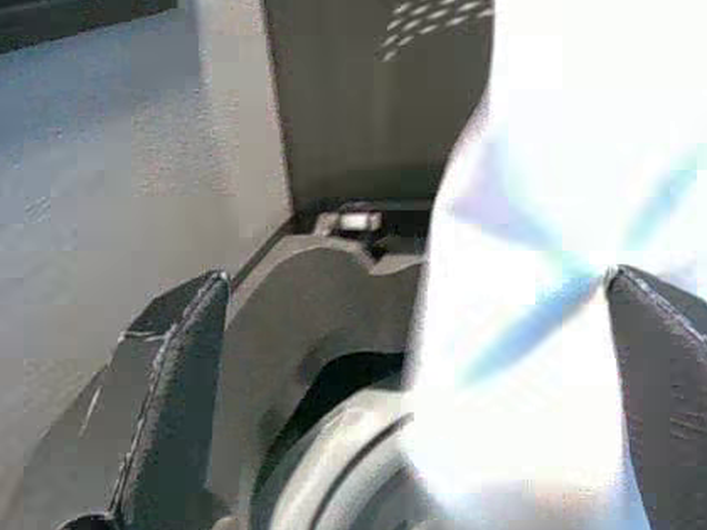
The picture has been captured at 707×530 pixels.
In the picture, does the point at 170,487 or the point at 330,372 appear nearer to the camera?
the point at 170,487

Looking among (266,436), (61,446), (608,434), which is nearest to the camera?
(61,446)

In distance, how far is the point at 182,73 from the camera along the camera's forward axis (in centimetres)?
64.8

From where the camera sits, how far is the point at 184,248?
2.206ft

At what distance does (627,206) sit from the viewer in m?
0.110

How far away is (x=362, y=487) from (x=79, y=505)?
44.7 centimetres

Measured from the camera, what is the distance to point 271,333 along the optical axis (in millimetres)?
450

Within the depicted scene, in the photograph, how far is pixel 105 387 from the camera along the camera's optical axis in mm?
81

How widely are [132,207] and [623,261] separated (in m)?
0.540

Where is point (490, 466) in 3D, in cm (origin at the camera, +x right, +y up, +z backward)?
(2.4, -3.5, -11.8)

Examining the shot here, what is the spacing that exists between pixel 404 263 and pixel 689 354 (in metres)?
0.377

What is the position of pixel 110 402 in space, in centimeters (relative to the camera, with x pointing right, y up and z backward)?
(-2.8, -1.6, -7.8)

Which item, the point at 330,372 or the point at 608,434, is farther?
the point at 330,372

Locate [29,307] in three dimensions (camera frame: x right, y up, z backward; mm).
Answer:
(-233, -30, -490)

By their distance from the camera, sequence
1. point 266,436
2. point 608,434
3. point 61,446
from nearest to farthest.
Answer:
1. point 61,446
2. point 608,434
3. point 266,436

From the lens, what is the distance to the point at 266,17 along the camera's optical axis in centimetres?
45.0

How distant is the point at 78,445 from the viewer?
73mm

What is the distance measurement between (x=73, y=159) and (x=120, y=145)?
58 millimetres

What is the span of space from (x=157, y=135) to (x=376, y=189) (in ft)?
0.805

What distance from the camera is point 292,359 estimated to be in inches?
18.36

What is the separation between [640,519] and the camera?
0.105 m

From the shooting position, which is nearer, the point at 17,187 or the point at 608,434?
the point at 608,434

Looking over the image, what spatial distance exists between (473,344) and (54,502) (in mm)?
75
